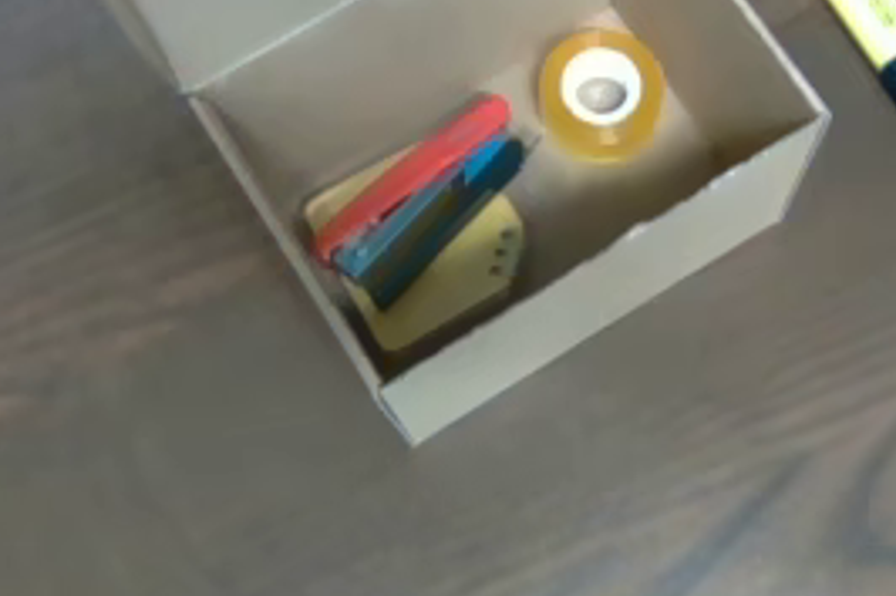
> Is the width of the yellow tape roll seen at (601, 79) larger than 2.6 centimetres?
yes
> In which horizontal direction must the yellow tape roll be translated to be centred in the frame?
left
